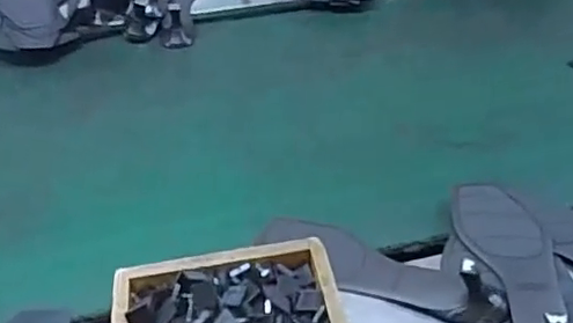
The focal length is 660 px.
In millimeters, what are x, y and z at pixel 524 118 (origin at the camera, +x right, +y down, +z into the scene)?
(304, -55, 843)

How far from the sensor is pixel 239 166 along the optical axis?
79.4cm

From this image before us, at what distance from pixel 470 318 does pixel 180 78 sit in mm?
541

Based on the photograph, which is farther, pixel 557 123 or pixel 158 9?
pixel 158 9

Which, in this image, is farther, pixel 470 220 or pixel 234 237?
pixel 234 237

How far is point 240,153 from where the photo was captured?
0.804 m

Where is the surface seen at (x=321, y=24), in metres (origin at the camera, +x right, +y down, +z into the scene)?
(0.054, -0.213, 1.025)

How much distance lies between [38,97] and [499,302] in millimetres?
664

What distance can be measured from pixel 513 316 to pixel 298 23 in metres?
0.600

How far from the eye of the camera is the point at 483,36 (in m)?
0.991

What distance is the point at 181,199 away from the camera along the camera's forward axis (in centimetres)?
76.3

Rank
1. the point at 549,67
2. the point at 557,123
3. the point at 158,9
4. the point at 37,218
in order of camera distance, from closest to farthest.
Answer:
the point at 37,218
the point at 557,123
the point at 549,67
the point at 158,9

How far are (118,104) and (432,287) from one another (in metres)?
0.491

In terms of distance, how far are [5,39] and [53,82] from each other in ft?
0.412

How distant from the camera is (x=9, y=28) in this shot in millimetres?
1009

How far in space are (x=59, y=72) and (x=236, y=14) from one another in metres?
0.288

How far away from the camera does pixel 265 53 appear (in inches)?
38.78

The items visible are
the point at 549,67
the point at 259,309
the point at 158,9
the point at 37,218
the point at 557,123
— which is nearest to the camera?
the point at 259,309

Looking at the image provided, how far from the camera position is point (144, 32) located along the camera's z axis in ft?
3.373

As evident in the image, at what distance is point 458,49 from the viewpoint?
95.1cm

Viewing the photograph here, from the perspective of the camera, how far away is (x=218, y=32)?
3.400 ft

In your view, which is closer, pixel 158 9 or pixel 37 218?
pixel 37 218

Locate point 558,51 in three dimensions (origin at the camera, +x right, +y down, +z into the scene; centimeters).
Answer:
(40.4, -16.3, 97.7)
